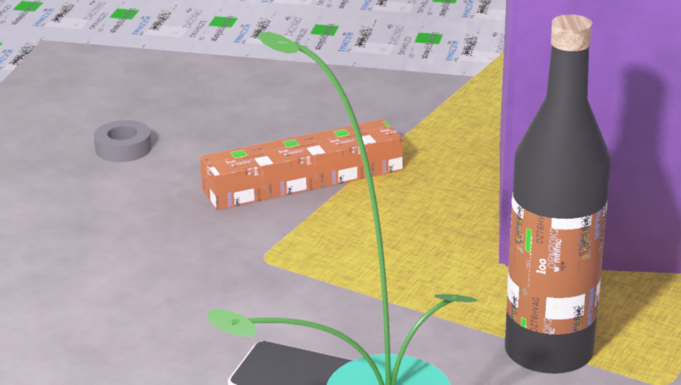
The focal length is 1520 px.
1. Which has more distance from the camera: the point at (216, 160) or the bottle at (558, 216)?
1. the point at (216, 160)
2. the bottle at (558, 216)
1
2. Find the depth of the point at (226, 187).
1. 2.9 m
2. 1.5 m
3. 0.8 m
2
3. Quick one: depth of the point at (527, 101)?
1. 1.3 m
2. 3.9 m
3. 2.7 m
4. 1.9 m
1
